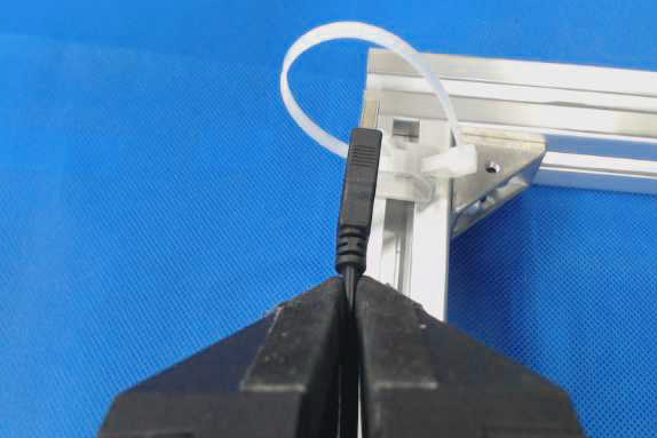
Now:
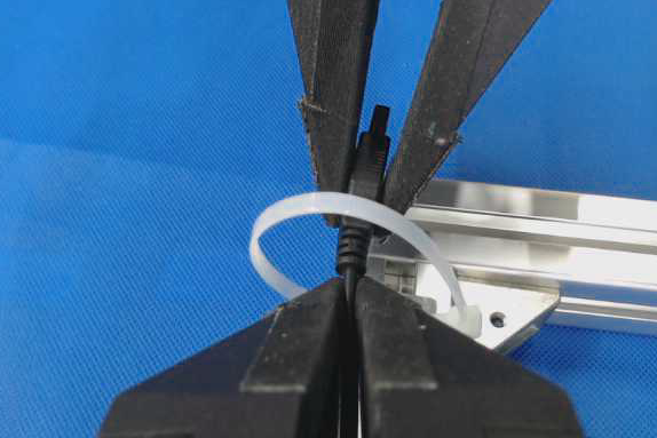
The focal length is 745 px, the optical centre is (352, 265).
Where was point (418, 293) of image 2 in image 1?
[421, 145]
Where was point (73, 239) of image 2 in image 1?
[116, 120]
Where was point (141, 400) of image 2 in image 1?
on the gripper
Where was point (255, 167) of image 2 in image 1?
[276, 59]
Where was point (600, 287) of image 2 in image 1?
[581, 140]
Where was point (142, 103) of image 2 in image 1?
[173, 6]
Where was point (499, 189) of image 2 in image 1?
[493, 60]
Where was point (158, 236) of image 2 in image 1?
[191, 117]
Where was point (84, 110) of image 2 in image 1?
[121, 13]
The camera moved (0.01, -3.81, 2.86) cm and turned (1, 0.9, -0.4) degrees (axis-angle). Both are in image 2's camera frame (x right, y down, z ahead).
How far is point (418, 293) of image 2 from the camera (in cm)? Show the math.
In image 1: (421, 145)
Lens distortion: small
Without the rotation = (421, 145) rotated by (-1, -0.9, 0.4) degrees = (410, 159)
Shift in y = 159 - 293 = -134 px
Pixels from centre = 159 - 265 = -106 px
Depth = (focal length * move down - pixels from centre * move ahead) / shift = (745 * (-3.81) - (-106) * 2.86) / (-134) = (-2838.45 - (-303.16)) / (-134) = -2535.29 / (-134) = 18.9 cm
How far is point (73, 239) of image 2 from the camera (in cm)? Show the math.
In image 1: (116, 120)
Lens distortion: small
Without the rotation = (116, 120) rotated by (-1, -0.9, 0.4) degrees = (105, 131)
Shift in y = 131 - 239 = -108 px
Pixels from centre = 131 - 265 = -134 px
Depth = (focal length * move down - pixels from centre * move ahead) / shift = (745 * (-3.81) - (-134) * 2.86) / (-108) = (-2838.45 - (-383.24)) / (-108) = -2455.21 / (-108) = 22.7 cm
